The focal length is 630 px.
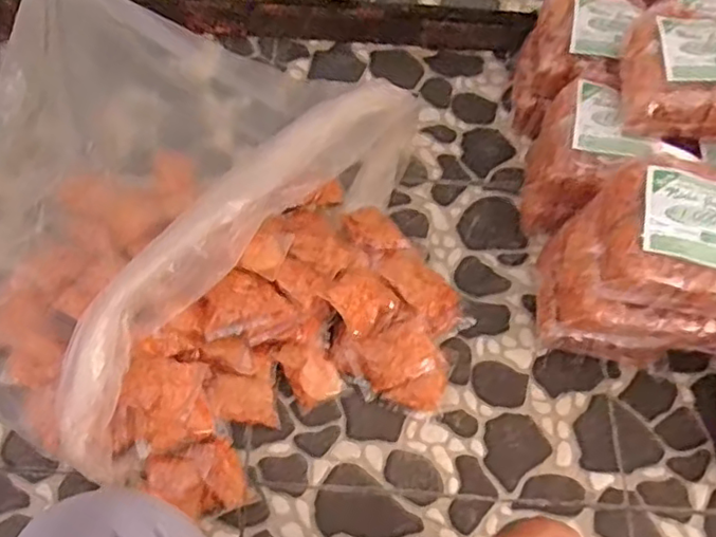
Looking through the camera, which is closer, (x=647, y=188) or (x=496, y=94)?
(x=647, y=188)

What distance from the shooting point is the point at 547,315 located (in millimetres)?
732

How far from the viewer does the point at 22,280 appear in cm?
60.3

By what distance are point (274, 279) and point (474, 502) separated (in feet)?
1.021

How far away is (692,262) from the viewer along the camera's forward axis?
64.7cm

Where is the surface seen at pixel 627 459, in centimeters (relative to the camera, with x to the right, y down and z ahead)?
(28.6, 21.0, 72.5)

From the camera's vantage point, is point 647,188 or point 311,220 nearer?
point 647,188

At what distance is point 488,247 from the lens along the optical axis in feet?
2.741

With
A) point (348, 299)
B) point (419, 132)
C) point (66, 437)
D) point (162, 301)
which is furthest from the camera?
point (419, 132)

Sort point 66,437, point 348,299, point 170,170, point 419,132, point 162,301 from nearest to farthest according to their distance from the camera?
1. point 66,437
2. point 162,301
3. point 348,299
4. point 170,170
5. point 419,132

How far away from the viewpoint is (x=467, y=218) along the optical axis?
2.765 feet

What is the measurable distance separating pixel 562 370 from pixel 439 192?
263 millimetres

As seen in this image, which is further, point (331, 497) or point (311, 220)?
point (311, 220)

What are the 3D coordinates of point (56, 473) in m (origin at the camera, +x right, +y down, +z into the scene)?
(-0.306, 0.208, 0.589)

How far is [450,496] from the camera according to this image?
662 millimetres

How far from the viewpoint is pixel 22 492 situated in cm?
57.2

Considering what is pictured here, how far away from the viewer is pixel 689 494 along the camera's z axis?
2.336 feet

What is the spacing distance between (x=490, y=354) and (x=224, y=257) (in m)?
0.328

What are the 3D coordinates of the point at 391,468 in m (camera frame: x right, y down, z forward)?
(0.034, 0.214, 0.668)

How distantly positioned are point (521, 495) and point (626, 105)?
434 millimetres

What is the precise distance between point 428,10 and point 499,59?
123 mm

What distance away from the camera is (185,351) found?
637mm

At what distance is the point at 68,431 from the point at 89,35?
0.527 meters
